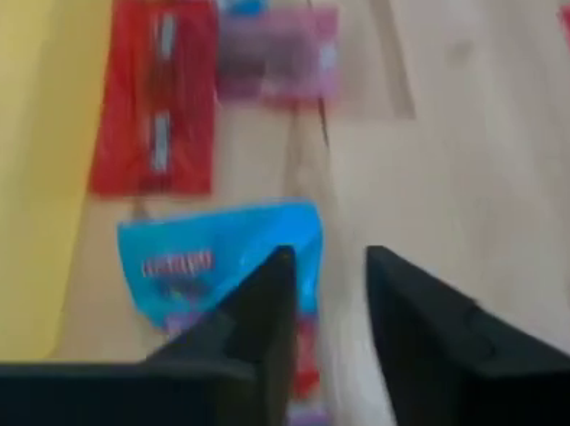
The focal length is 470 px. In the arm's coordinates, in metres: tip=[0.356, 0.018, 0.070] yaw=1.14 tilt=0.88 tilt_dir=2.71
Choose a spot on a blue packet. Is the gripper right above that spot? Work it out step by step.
Blue packet: pixel (220, 262)
Spot straight below the gripper: (317, 337)
Offset right in the picture ~ -0.031 m
Offset up in the picture ~ 0.013 m
Picture right, in the arm's axes = (cos(yaw), sin(yaw)) = (cos(1.14), sin(1.14)) = (0.418, 0.909)
Picture up, in the arm's axes = (-sin(yaw), cos(yaw)) = (-0.909, 0.418)
Move = offset right * picture right + offset up * picture up = -0.031 * (0.418, 0.909) + 0.013 * (-0.909, 0.418) = (-0.025, -0.023) m
New position = tip + move = (0.356, 0.018) + (-0.025, -0.023) = (0.331, -0.005) m
Distance to move = sqrt((-0.025)**2 + (-0.023)**2) = 0.034 m
Lined up (within 0.02 m)? 0.034 >= 0.02, so no
